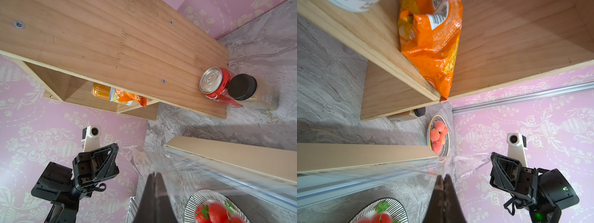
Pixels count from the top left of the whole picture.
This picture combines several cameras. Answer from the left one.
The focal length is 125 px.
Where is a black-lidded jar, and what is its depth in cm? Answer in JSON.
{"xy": [244, 89], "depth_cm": 21.2}
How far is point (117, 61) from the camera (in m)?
0.209
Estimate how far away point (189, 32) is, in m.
0.299
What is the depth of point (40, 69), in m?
0.221
